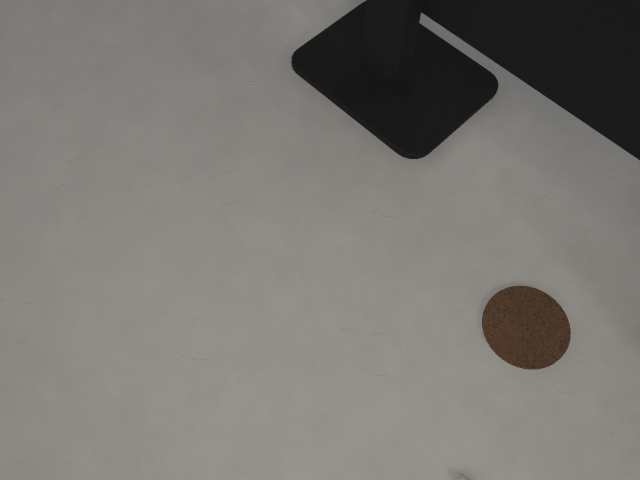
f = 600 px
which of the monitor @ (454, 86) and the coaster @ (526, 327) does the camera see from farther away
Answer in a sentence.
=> It would be the monitor.
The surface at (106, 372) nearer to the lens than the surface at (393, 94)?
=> yes
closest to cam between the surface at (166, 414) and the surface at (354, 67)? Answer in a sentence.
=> The surface at (166, 414) is closer to the camera.
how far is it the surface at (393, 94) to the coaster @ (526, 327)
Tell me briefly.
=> Around 312 mm, point to point.
